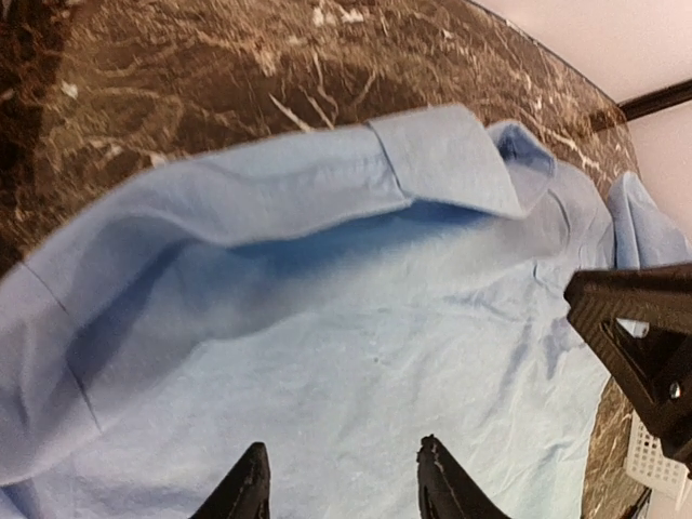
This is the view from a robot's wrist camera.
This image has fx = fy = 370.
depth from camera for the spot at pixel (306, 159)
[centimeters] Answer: 12.8
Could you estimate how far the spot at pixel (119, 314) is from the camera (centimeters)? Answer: 13.1
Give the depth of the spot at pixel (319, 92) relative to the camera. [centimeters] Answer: 19.6
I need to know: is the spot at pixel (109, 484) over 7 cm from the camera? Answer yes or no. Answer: yes
